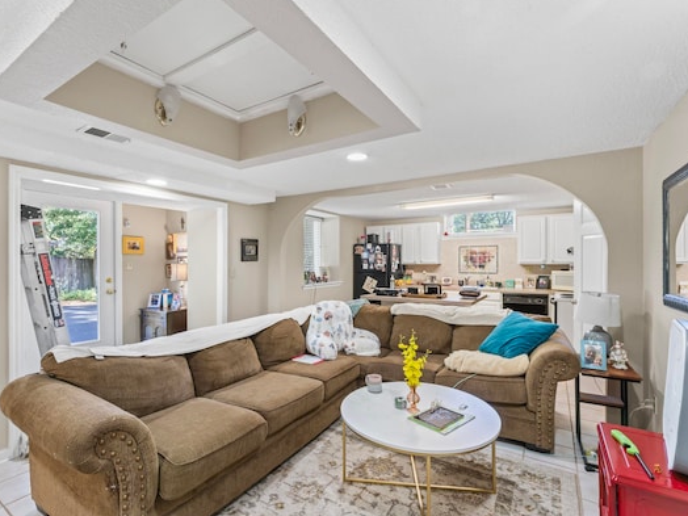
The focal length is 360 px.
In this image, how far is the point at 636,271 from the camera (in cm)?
288

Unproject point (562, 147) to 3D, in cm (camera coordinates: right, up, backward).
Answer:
(171, 87, -289)

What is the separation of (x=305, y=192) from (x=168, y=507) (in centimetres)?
347

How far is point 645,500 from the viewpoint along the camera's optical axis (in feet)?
4.62

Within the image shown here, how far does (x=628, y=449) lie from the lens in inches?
63.7

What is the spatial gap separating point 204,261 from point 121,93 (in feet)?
9.04

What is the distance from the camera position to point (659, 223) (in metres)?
2.42

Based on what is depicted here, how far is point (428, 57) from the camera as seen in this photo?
1585 mm

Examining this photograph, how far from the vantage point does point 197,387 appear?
2.59 meters

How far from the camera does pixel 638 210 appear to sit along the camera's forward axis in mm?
2863

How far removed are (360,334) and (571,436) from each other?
1.94m

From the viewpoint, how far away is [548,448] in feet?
8.68

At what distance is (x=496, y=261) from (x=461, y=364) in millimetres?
4036

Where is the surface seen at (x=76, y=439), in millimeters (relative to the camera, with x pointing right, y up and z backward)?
(-1082, -732, -1435)

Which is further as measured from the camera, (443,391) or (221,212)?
(221,212)

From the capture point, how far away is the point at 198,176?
3392 mm

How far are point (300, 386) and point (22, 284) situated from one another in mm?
2258

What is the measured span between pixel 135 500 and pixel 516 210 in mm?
6451

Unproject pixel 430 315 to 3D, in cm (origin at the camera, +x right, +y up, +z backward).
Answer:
(90, -61, -386)

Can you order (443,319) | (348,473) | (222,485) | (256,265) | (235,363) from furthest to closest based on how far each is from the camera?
(256,265) > (443,319) > (235,363) > (348,473) > (222,485)

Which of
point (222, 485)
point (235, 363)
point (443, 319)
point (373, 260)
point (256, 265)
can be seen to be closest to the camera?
point (222, 485)

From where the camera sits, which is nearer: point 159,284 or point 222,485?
point 222,485

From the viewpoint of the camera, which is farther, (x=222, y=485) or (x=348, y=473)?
(x=348, y=473)
